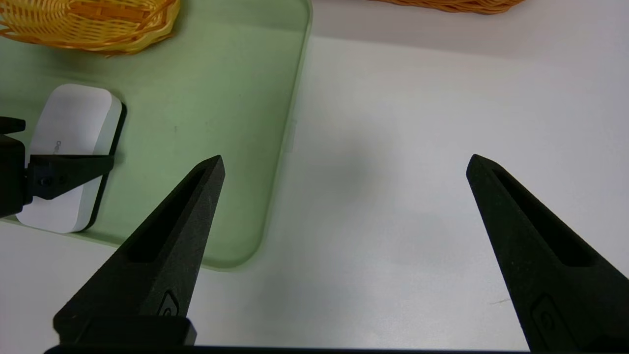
### Checking: how far is pixel (73, 89) from pixel (21, 222)?
a. 26cm
b. 113cm
c. 12cm
d. 54cm
c

### Checking: how far is pixel (249, 303) from pixel (35, 285)?
a. 93cm
b. 200cm
c. 43cm
d. 20cm
d

### Checking: how far is pixel (592, 219) from pixel (228, 279)?
a. 11cm
b. 18cm
c. 6cm
d. 30cm
d

### What's the range from the camera to pixel (249, 303)?
a. 56cm
b. 13cm
c. 6cm
d. 27cm
d

### How far is pixel (35, 285) from where the picture was taken?
a. 29cm
b. 61cm
a

### What is the distance between the camera and pixel (73, 89)?
a. 50cm
b. 16cm
c. 9cm
d. 28cm
d

